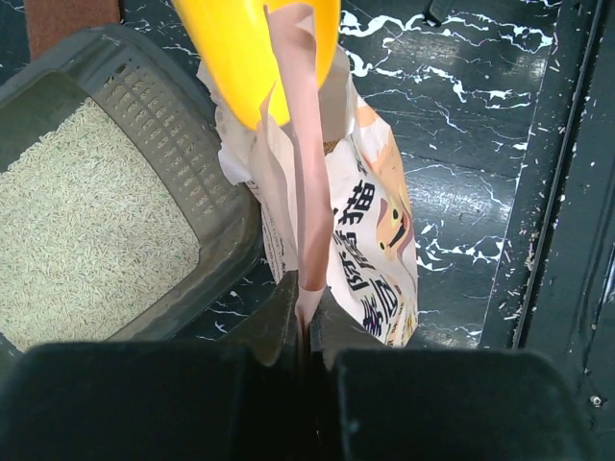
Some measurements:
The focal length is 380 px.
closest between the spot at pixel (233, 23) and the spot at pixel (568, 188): spot at pixel (233, 23)
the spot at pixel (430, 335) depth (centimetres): 38.3
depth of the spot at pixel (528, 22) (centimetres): 36.8
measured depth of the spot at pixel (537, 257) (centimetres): 38.0
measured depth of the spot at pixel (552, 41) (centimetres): 36.8
